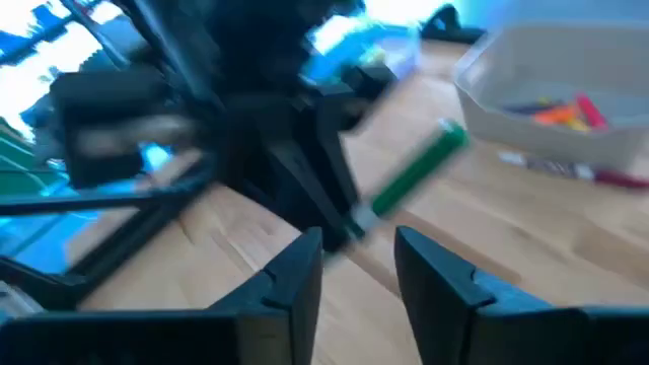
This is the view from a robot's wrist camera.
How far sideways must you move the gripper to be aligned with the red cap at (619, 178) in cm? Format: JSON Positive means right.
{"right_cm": 27.1}
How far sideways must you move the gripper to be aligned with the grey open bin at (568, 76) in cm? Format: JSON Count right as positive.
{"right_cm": 28.4}
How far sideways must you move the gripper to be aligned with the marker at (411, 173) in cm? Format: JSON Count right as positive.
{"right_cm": 1.8}
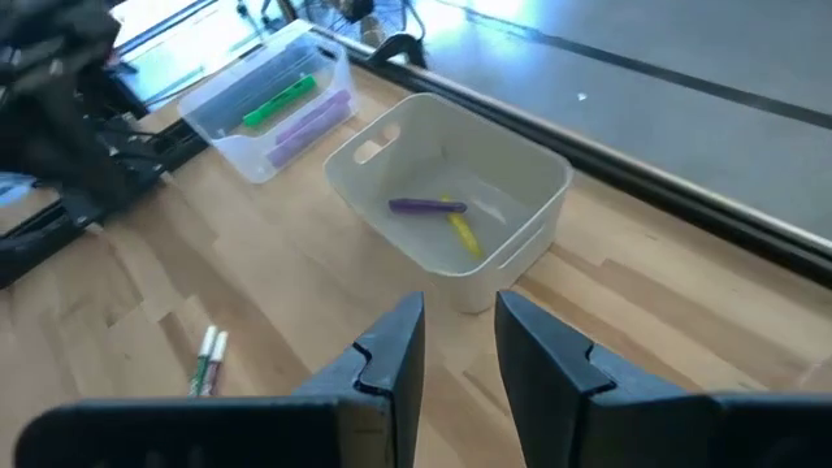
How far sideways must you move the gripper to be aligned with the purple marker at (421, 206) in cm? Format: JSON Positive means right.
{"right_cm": -1.4}
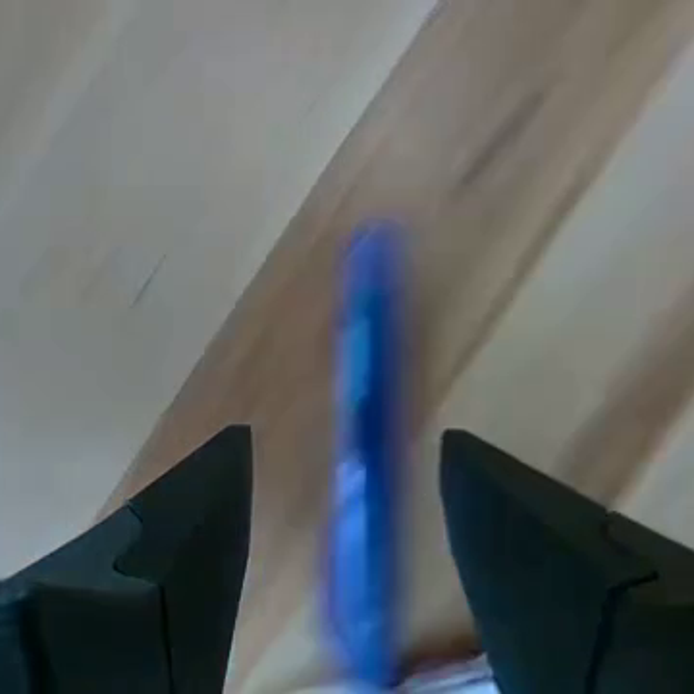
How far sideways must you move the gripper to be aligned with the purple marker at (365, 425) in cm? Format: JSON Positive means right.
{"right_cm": 0.2}
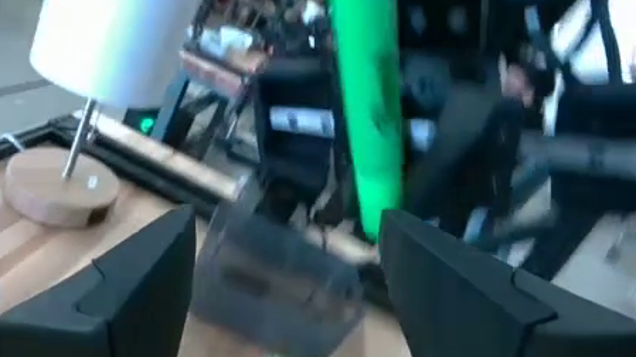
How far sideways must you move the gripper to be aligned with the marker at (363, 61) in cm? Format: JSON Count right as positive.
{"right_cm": 2.4}
